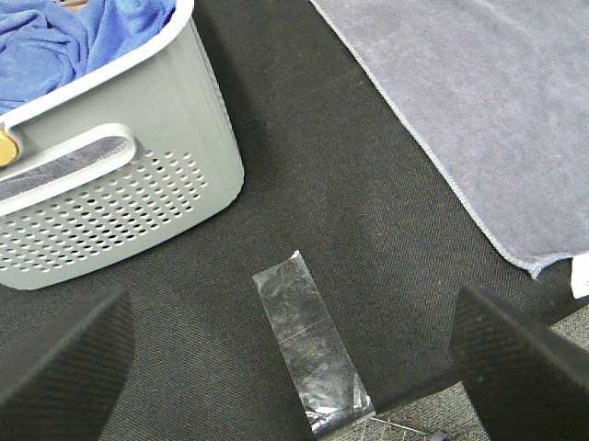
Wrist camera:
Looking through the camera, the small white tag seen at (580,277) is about thirteen inches away.
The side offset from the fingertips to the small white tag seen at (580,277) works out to nine inches to the right.
